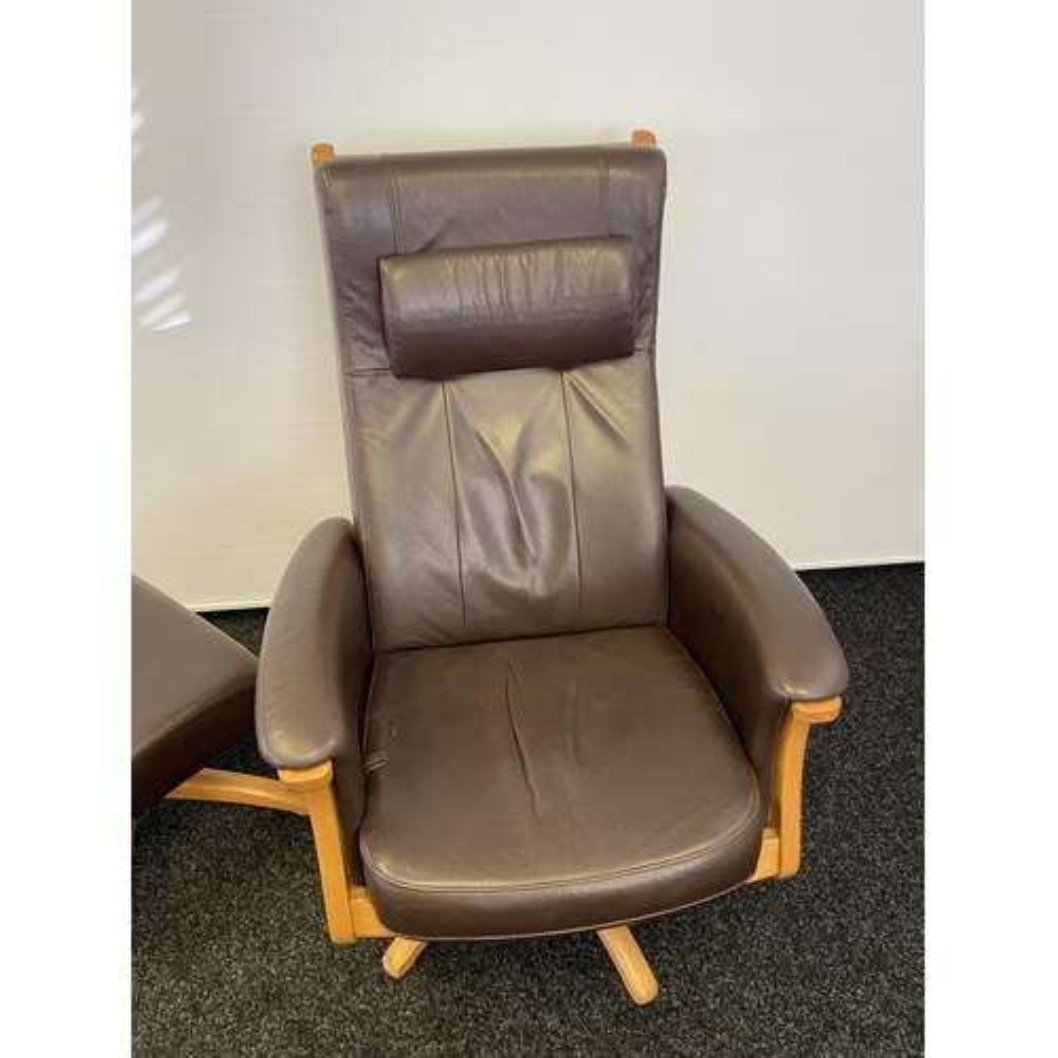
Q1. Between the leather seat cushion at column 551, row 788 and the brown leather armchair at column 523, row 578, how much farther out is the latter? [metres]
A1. 0.3

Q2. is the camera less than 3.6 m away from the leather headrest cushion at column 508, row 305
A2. yes

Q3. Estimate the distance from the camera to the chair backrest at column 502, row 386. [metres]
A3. 2.3

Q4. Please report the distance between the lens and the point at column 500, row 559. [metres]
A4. 2.3

